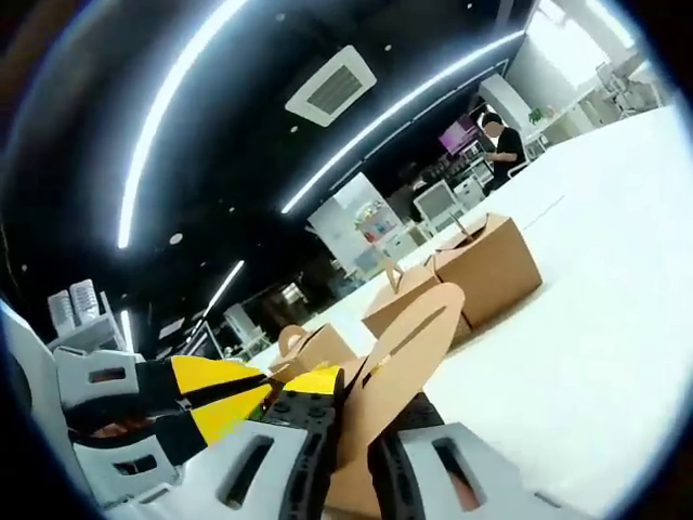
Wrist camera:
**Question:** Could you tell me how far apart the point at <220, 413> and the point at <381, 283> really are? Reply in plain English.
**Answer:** roughly 0.79 m

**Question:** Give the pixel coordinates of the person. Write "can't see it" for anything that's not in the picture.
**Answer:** <500, 146>

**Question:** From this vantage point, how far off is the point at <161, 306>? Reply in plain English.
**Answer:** The camera is 3.42 m from the point at <161, 306>.

